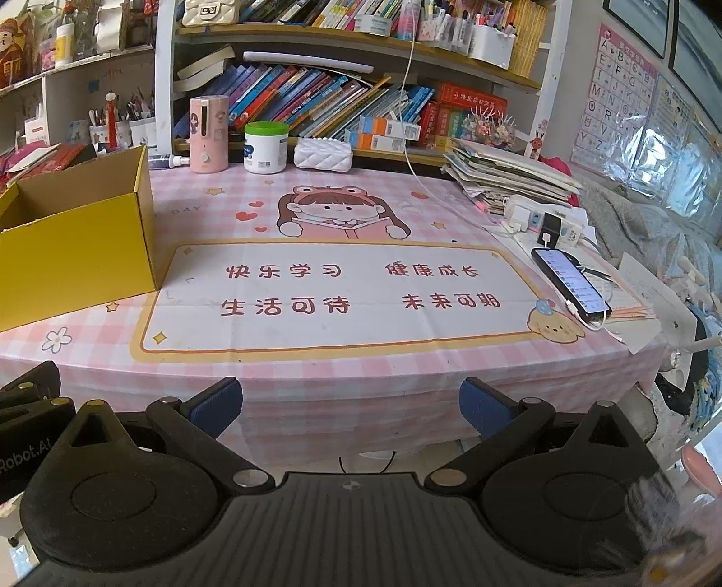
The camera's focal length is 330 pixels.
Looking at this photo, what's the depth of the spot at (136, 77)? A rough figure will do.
around 71 centimeters
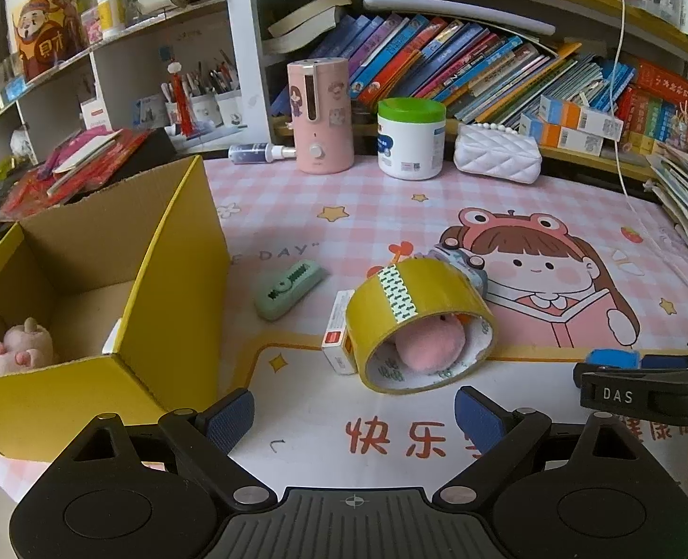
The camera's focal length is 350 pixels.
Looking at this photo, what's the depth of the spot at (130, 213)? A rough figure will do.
around 29 centimeters
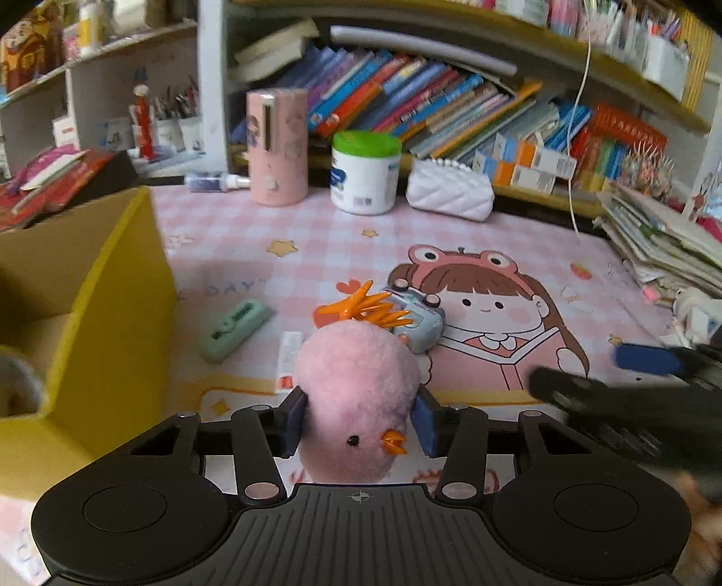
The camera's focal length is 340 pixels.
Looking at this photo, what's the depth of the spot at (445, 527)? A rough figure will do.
around 5 centimeters
